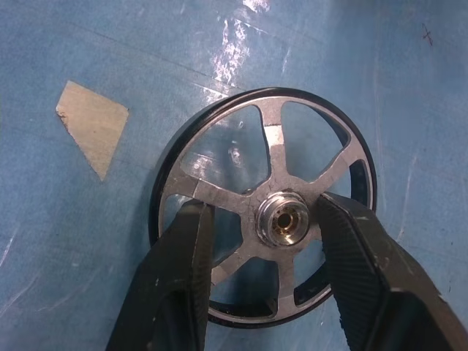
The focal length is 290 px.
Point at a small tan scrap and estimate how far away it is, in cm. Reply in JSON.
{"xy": [91, 131], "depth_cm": 10.5}
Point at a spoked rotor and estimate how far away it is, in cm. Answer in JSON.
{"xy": [274, 139], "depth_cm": 9.9}
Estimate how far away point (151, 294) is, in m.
0.062
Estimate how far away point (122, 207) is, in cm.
10.5
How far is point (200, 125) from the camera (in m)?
0.095
